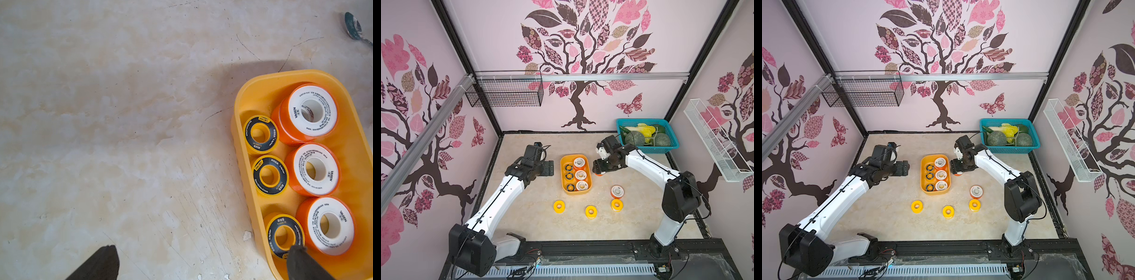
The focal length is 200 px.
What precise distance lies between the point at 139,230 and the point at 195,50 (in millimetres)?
267

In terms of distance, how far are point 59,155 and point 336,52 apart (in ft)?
1.552

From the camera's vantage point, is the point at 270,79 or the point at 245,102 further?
the point at 245,102

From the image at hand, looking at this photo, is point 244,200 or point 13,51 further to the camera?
point 13,51

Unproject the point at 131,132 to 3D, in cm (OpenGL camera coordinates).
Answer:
(-7.9, 1.0, -29.5)

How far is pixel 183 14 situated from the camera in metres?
0.351

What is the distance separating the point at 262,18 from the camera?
1.173 ft

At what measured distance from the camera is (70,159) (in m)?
0.283

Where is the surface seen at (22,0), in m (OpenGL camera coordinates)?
(-0.260, 0.208, -0.342)

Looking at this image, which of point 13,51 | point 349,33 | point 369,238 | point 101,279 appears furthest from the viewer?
point 349,33

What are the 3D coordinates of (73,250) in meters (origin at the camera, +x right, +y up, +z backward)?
(-0.139, -0.129, -0.255)

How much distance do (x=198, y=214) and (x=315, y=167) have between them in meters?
0.178

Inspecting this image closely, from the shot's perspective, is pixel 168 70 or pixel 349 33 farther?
pixel 349 33

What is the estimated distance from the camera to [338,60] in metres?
0.342

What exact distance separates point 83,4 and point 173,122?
240 mm

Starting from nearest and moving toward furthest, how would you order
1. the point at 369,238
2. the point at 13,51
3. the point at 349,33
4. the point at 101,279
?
1. the point at 101,279
2. the point at 369,238
3. the point at 13,51
4. the point at 349,33

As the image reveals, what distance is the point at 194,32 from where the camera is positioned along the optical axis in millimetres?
343

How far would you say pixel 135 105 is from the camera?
12.04 inches

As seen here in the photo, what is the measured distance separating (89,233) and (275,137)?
0.276 m

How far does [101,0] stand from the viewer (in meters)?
0.350

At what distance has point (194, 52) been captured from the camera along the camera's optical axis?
1.092ft

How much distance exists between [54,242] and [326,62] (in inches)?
18.97

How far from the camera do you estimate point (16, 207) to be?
0.265 meters
